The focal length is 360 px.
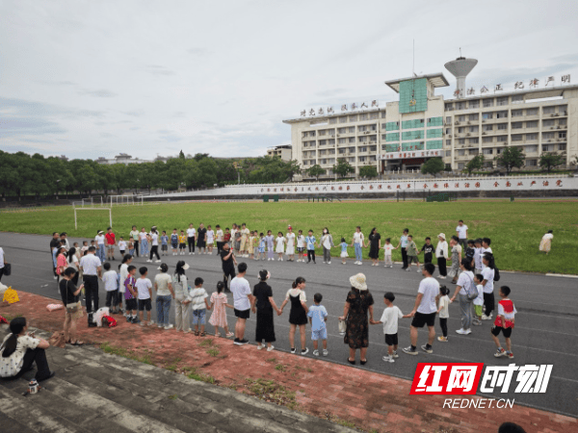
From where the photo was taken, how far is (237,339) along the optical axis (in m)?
7.92

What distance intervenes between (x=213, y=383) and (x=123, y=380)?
5.09 feet

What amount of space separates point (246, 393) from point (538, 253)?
1719 cm

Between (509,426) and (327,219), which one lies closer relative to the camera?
(509,426)

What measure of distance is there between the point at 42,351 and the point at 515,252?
19325mm

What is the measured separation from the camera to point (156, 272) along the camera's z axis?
1514 centimetres

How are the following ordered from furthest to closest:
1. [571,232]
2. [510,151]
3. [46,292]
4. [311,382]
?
1. [510,151]
2. [571,232]
3. [46,292]
4. [311,382]

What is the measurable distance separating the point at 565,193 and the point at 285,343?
6214 cm

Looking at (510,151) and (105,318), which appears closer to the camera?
(105,318)

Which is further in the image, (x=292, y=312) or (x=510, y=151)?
(x=510, y=151)

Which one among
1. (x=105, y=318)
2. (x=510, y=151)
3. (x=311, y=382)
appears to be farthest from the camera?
(x=510, y=151)

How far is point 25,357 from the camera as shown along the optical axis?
20.0 ft

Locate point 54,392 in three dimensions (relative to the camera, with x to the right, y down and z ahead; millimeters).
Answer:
(-3782, 2834, 5742)

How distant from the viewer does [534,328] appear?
8.74 meters

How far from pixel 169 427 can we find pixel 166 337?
3810mm

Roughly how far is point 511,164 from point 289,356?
7702 cm

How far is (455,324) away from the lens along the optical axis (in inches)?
359

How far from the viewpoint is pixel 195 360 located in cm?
713

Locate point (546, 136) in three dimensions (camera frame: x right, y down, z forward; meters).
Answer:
(53.90, -16.83, 74.50)

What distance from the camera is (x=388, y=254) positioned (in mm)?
15836

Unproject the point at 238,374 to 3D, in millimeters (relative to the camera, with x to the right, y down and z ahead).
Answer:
(-931, 2916, 6555)

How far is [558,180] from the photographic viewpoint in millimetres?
57781

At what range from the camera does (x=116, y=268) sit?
54.0ft
